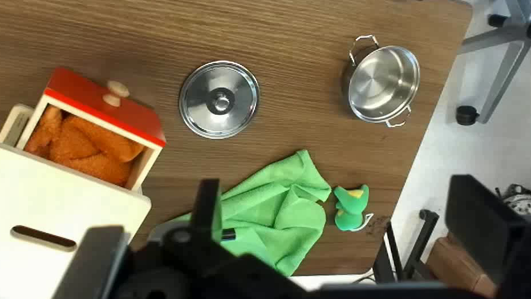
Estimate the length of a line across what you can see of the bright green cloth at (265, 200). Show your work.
Physical size: about 14.3 cm
Edge pixels: (233, 187), (324, 224)
Apparent size = sqrt((324 - 233)^2 + (224 - 187)^2) = 98 px
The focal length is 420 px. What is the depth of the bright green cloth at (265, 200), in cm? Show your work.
Distance = focal length * physical size / apparent size = 420 * 14.3 / 98 = 61.3 cm
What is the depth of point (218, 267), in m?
0.10
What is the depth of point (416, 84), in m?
0.55
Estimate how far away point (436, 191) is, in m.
1.83
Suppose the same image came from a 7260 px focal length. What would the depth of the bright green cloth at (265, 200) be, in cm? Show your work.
Distance = focal length * physical size / apparent size = 7260 * 14.3 / 98 = 1059.4 cm
